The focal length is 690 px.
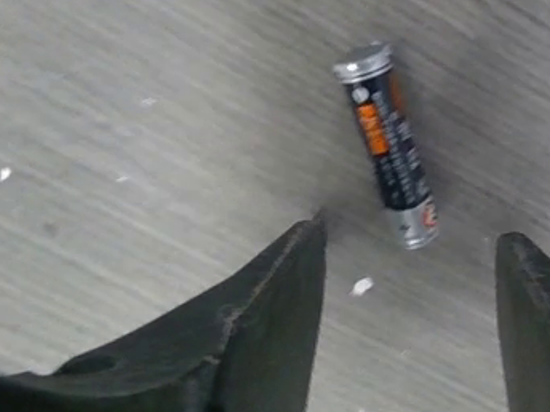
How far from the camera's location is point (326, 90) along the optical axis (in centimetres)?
14.1

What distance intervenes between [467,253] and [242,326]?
0.252 feet

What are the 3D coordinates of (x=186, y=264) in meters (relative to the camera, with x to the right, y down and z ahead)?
(-0.019, 0.013, 0.166)

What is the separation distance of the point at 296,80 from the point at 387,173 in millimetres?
26

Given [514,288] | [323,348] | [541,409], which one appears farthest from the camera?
[323,348]

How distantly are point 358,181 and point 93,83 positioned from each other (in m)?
0.058

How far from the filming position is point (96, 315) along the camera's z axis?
17.6 cm

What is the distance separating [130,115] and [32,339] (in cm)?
6.5

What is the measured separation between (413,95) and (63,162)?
76mm

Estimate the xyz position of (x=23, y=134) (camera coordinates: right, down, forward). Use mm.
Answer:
(-51, -15, 157)

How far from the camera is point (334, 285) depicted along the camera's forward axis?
16.2cm

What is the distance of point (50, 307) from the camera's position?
0.580ft

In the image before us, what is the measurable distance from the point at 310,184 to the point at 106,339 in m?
0.065

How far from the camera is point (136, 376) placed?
73 millimetres

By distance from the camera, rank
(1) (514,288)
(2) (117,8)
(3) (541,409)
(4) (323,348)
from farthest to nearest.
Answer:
(4) (323,348)
(2) (117,8)
(1) (514,288)
(3) (541,409)

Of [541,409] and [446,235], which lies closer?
[541,409]

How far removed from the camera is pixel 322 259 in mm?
142

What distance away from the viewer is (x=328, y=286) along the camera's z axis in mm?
162

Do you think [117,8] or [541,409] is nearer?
[541,409]

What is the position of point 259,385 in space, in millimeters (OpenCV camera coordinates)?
(-1, 22, 90)

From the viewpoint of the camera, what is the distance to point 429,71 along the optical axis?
0.445 ft

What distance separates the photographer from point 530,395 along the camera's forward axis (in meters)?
0.094
